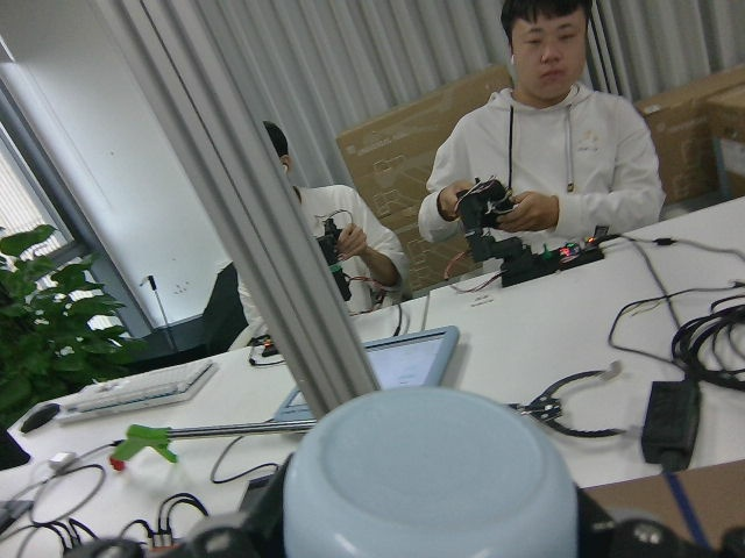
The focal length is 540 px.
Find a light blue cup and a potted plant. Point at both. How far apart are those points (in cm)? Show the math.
Light blue cup: pixel (410, 471), depth ≈ 11.7 cm
Potted plant: pixel (52, 353), depth ≈ 261.5 cm
Difference in the image plane ≈ 159.9 cm
Depth difference = 261.5 − 11.7 = 249.8 cm
Total distance = √(difference in the image plane² + depth difference²) = √(159.9² + 249.8²) = 296.6 cm
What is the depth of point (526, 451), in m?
0.12
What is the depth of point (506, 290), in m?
1.06
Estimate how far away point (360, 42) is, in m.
3.06
